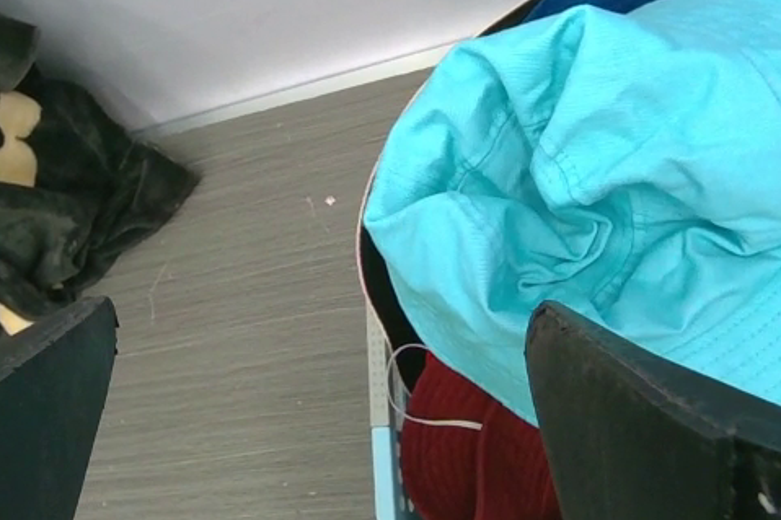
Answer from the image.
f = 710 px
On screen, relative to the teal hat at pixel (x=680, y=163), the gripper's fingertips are lower.
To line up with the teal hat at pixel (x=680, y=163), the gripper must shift right.
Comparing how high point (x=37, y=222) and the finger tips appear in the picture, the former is higher.
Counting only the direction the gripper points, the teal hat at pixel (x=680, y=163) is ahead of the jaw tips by 4 in.
